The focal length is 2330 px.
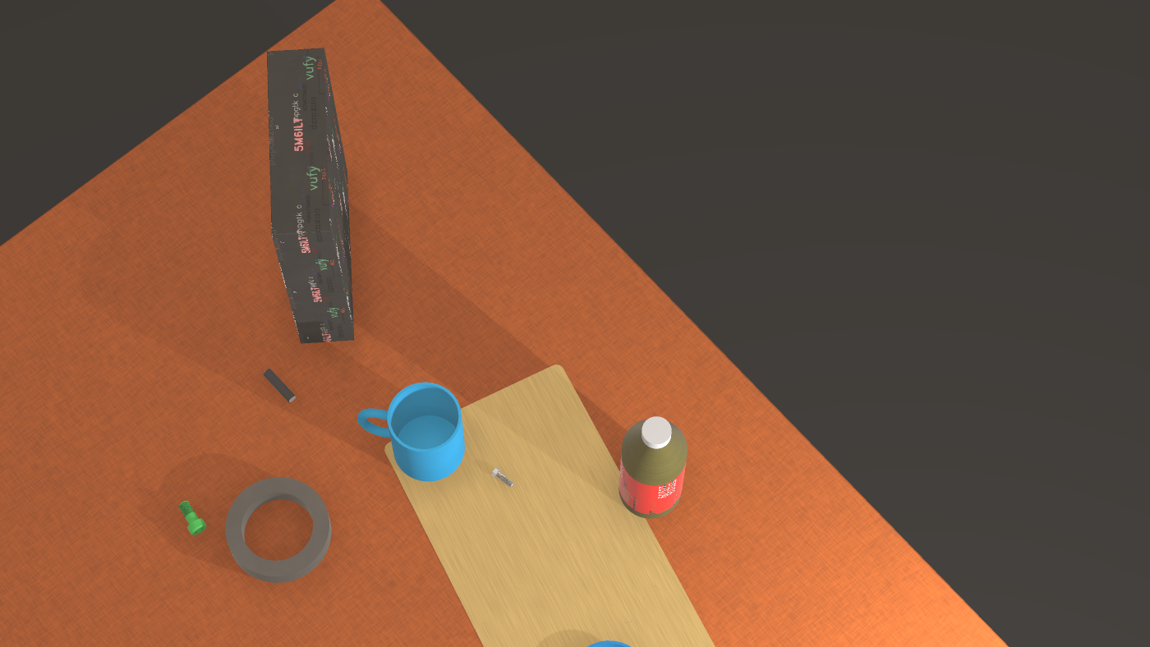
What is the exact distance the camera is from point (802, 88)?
3.670 m

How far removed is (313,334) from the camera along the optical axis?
2560 millimetres

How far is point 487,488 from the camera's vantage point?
2518mm

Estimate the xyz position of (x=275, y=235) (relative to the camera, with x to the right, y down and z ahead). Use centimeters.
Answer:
(-29.8, -8.8, 231.9)

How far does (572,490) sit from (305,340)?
0.342 meters

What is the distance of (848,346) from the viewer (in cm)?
350.1

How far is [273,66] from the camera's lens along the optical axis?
2391 mm

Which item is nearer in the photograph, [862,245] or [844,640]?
[844,640]

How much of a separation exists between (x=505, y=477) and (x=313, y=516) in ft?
0.691

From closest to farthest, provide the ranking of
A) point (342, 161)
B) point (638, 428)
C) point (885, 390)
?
point (638, 428)
point (342, 161)
point (885, 390)

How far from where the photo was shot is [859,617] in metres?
2.466

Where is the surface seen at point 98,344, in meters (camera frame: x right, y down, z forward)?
(-0.528, 0.023, 2.581)

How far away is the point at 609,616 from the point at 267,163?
0.660m

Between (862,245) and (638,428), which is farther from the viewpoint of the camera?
(862,245)

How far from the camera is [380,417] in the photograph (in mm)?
2462

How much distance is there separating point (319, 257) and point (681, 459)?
42.4 centimetres

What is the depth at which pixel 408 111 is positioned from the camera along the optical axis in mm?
2696
